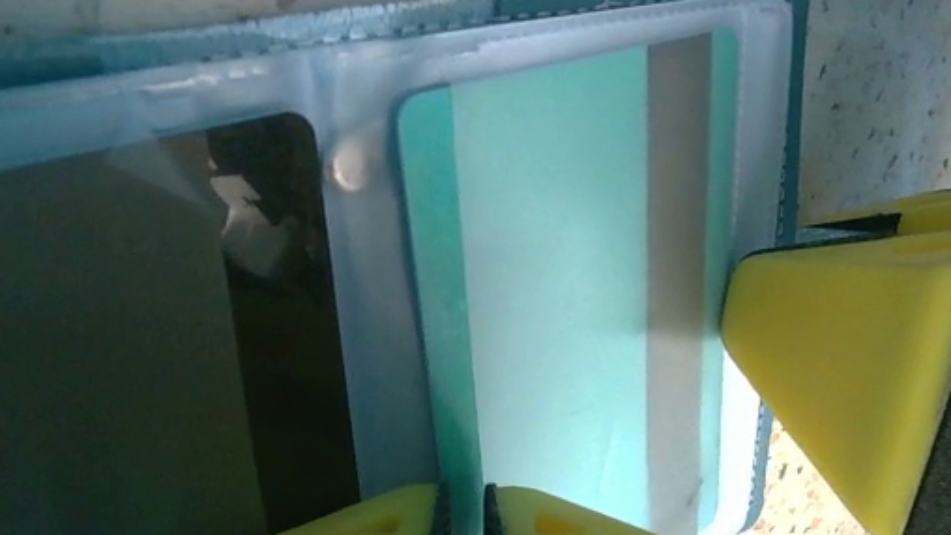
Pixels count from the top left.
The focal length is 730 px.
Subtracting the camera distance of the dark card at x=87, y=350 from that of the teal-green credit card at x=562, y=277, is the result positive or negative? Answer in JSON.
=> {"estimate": "positive"}
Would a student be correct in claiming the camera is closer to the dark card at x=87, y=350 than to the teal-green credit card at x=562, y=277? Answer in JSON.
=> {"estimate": "yes"}
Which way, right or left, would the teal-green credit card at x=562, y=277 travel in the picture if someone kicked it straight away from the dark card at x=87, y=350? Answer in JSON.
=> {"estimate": "right"}
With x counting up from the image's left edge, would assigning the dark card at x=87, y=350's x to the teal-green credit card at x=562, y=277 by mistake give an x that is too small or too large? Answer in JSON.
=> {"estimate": "too small"}
